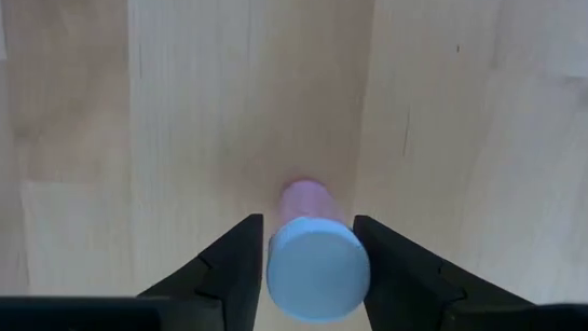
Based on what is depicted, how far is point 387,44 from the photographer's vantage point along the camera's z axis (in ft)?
0.45

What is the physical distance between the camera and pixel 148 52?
0.13 metres

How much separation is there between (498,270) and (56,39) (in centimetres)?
20.7

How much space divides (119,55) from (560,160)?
0.599 ft

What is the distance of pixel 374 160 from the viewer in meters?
0.14

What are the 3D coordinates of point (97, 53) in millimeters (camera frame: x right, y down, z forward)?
(-76, -44, 132)

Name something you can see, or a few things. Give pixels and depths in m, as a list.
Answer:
- medicine bottle (318, 269): 0.082 m
- pale blue cap (277, 277): 0.082 m

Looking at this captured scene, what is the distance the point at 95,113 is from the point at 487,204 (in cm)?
16.6

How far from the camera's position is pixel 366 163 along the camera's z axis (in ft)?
0.47

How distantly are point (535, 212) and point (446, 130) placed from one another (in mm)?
54

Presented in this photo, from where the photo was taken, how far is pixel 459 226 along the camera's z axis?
152mm

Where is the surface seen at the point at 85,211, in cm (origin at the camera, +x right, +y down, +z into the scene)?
(-8.9, 2.0, 14.4)

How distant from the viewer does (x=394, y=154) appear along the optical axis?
144mm

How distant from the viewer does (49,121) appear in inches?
5.35

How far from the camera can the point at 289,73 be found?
137mm
